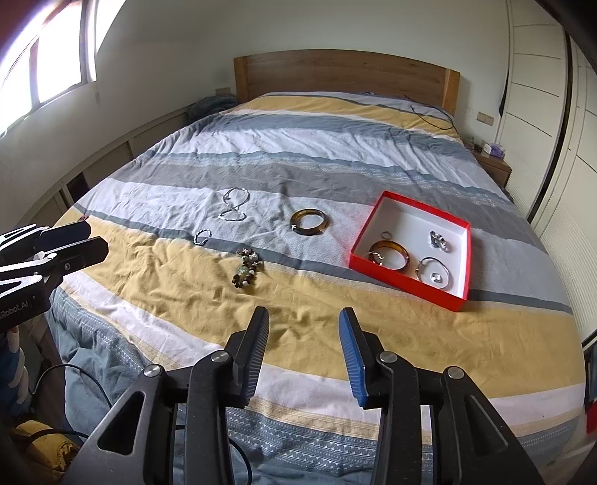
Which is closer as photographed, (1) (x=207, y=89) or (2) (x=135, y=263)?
(2) (x=135, y=263)

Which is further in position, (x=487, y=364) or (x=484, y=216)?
(x=484, y=216)

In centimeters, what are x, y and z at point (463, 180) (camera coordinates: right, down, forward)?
(55.4, -25.8, 62.9)

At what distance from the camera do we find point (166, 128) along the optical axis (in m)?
1.490

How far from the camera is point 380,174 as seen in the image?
605 mm

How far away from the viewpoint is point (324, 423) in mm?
201

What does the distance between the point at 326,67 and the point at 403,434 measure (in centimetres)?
197.0

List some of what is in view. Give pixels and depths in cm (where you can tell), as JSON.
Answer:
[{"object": "red box", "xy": [403, 282], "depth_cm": 32.5}, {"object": "dark beaded bracelet", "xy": [247, 272]}, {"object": "small braided bracelet", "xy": [202, 237]}, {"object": "silver chain", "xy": [233, 205]}, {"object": "amber bangle", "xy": [390, 255]}, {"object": "brown bangle", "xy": [310, 222]}]

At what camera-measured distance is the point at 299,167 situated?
2.067 feet

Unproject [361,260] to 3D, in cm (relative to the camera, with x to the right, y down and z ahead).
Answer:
(8.8, 0.9, 34.6)

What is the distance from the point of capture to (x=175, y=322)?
29.7 centimetres

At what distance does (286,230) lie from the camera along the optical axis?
44.4 centimetres

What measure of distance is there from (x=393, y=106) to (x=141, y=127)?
1835 mm

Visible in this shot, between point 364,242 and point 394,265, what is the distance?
0.069 metres

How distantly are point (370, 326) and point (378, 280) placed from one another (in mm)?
92

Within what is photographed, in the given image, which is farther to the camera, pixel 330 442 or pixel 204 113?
pixel 204 113

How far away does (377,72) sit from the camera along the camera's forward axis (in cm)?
126.0

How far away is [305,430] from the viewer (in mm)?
197
